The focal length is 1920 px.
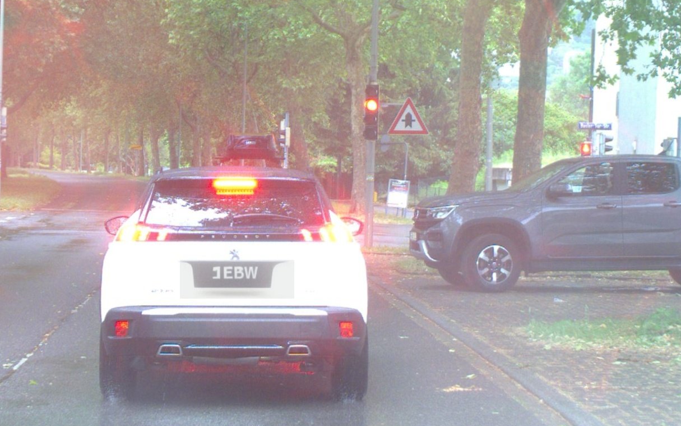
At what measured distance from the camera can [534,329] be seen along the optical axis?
1877 centimetres

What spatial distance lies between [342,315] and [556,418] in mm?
1507

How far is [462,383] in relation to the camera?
1420cm

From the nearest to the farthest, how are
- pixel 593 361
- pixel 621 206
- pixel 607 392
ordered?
1. pixel 607 392
2. pixel 593 361
3. pixel 621 206

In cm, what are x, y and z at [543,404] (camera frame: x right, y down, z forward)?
(135, 127, 1285)

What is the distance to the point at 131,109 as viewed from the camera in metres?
11.9

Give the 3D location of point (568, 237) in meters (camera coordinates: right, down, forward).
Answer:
(2.95, 0.31, 25.00)

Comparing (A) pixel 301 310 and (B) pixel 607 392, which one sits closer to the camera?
(A) pixel 301 310

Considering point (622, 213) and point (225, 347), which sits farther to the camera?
point (622, 213)

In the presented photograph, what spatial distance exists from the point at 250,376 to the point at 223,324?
0.40 metres

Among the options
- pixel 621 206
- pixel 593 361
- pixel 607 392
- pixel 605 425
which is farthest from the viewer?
pixel 621 206

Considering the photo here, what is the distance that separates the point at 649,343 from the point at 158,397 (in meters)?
5.97

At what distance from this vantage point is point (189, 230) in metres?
12.0

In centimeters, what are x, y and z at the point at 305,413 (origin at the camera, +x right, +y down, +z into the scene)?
(-22, 124, 1196)

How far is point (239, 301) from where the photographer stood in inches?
470

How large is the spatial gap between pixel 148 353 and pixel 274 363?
2.86 ft

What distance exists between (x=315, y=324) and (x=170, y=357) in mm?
942

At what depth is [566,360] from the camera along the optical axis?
15.5 meters

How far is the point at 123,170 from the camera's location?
1196cm

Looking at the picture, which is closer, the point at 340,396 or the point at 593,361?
the point at 340,396

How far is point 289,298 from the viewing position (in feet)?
39.2

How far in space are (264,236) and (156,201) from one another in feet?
2.38

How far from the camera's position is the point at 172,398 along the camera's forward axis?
11948mm
